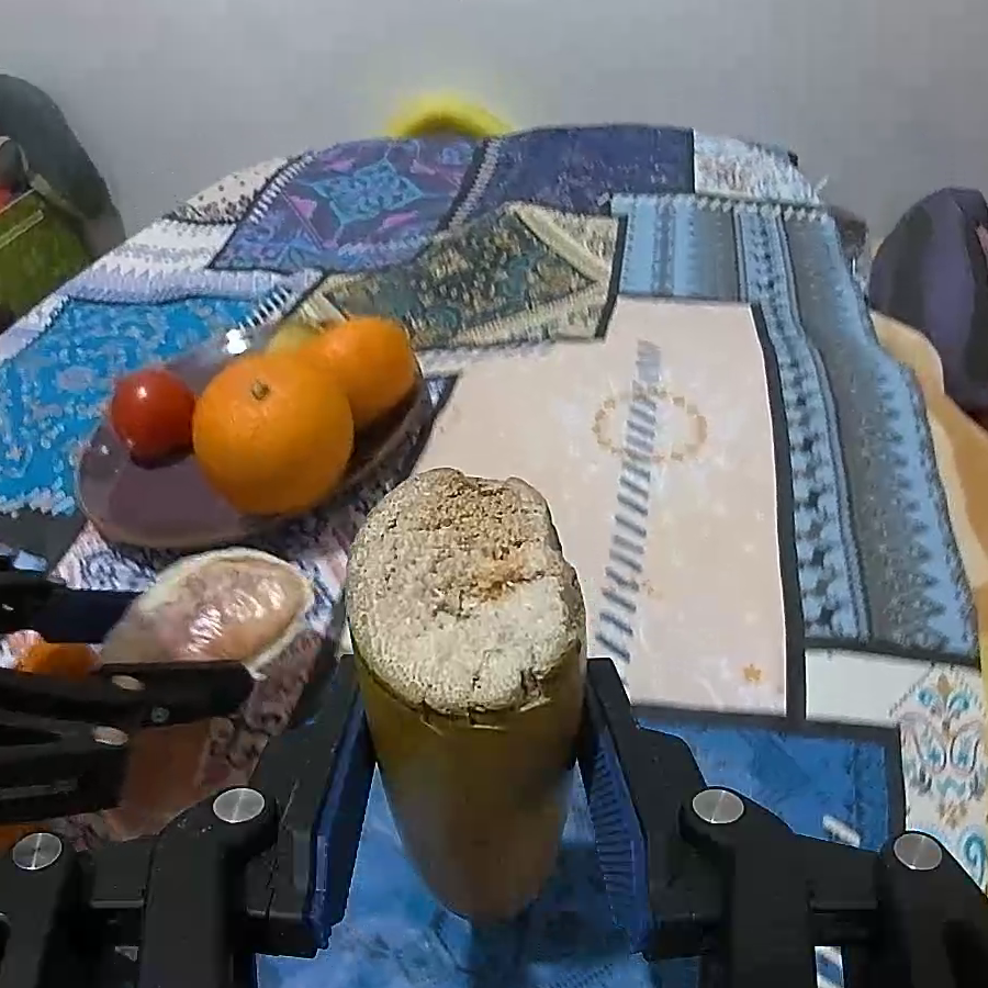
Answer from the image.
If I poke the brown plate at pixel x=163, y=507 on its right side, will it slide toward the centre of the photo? no
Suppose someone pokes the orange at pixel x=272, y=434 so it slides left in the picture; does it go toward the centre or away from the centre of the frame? away from the centre
